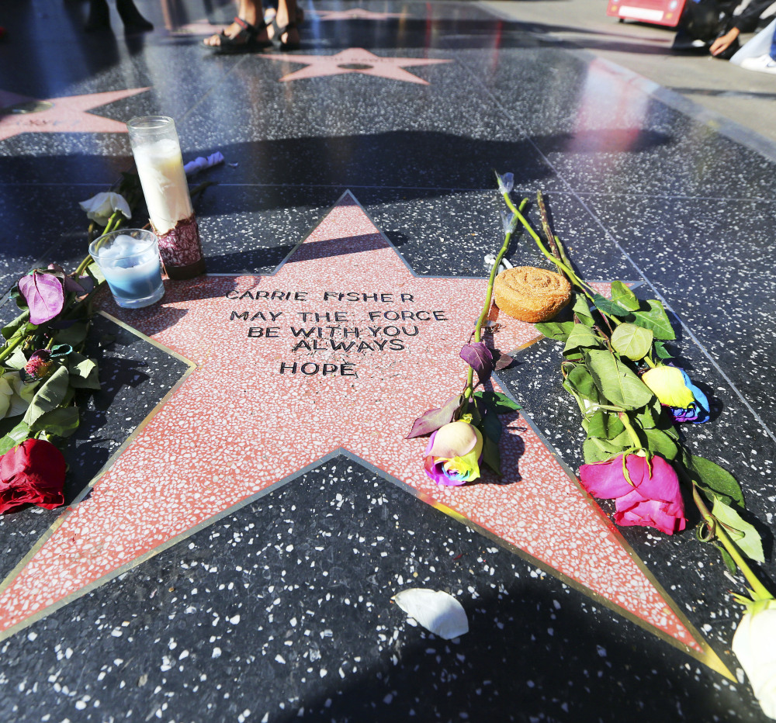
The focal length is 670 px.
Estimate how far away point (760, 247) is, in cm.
92.3
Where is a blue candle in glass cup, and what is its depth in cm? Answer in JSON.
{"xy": [130, 266], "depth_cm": 72.1}
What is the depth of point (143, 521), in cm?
54.2
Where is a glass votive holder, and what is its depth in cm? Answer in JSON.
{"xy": [167, 193], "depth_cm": 73.1}
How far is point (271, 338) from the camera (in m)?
0.71
